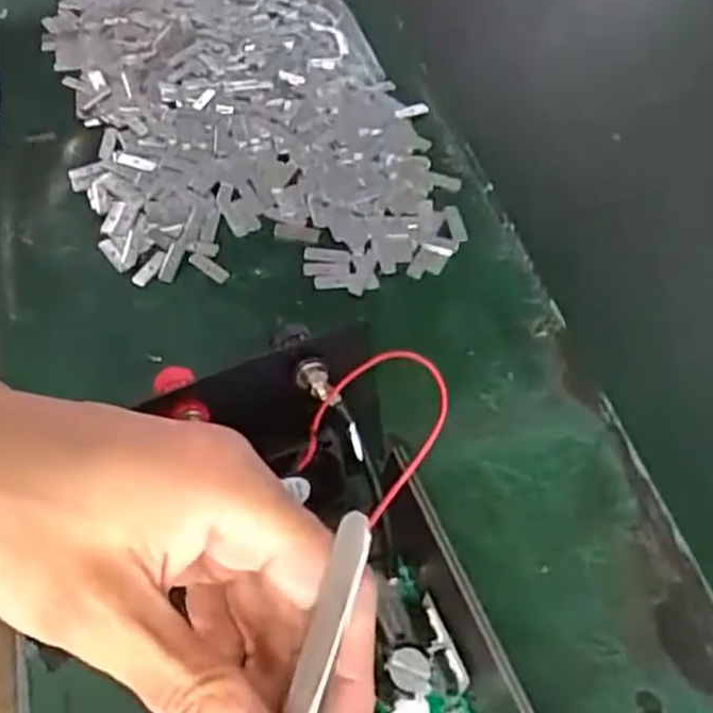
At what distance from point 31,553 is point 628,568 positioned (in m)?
0.252

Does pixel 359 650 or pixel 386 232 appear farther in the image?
pixel 386 232

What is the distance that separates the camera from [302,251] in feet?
1.309

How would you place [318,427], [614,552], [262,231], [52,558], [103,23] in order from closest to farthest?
[52,558] < [318,427] < [614,552] < [262,231] < [103,23]

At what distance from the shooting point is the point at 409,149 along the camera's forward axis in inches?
17.37

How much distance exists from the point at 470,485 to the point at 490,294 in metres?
0.109

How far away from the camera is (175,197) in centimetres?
40.7

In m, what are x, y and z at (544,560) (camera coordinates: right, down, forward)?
(0.077, 0.085, 0.330)

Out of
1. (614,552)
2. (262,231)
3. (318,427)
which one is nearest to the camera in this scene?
(318,427)

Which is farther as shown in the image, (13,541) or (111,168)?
(111,168)

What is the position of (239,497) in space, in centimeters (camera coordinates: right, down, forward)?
(-2.9, 3.4, 17.9)

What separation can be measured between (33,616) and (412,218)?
0.302 m

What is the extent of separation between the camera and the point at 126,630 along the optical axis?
17.2cm

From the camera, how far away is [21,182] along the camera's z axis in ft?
1.324

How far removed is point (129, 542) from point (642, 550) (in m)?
0.238

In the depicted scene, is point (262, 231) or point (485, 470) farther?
point (262, 231)

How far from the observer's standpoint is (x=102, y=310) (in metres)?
0.384

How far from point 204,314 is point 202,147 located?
0.377ft

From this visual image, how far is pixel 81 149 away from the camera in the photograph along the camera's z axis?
0.420m

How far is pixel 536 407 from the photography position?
0.366m

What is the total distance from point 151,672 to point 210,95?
363 mm

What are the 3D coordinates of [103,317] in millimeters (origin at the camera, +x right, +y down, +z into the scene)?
(-140, -22, 385)

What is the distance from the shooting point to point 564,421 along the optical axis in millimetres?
364
